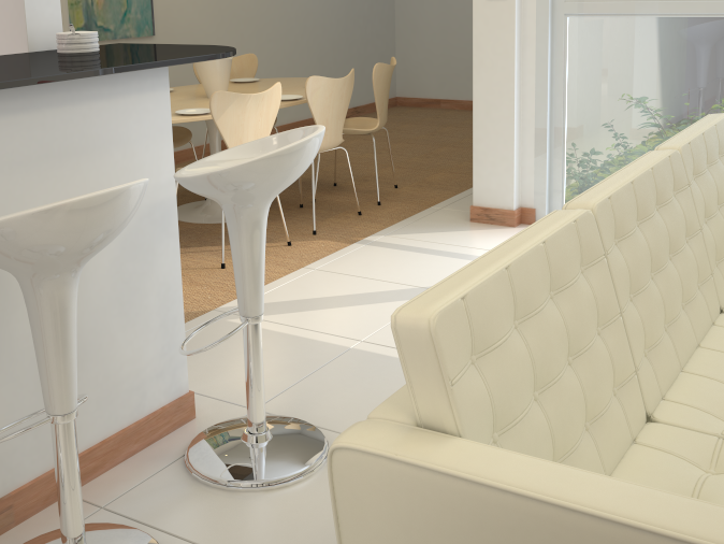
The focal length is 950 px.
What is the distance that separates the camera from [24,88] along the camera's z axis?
2.45 metres

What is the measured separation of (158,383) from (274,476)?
53 cm

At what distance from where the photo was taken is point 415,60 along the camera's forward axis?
10168 mm

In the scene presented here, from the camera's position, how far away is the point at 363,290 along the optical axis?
4460mm

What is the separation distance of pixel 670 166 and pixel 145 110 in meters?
1.54

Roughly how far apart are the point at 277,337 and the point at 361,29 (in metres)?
6.31

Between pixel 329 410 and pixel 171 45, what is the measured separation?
139 cm

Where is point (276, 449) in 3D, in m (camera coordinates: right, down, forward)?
(-0.26, 0.53, 2.93)

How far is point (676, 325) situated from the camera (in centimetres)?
247

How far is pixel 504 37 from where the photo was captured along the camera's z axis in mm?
5173

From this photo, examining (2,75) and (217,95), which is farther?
(217,95)

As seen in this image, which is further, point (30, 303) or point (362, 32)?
point (362, 32)

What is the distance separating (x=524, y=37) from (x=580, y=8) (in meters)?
0.34

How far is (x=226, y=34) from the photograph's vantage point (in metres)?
7.80

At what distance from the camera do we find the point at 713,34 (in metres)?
4.76

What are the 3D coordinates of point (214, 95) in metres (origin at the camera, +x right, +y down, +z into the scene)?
(-0.73, -0.86, 4.59)

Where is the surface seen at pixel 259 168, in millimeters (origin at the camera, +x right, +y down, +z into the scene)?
(-275, -277, 2525)

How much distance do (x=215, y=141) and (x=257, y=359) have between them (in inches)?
126

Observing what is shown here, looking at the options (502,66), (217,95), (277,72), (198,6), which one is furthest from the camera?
(277,72)

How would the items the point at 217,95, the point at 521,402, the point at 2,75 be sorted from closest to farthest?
the point at 521,402 → the point at 2,75 → the point at 217,95

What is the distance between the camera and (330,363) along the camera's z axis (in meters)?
3.66

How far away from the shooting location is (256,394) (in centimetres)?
292

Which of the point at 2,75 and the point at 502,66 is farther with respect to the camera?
the point at 502,66
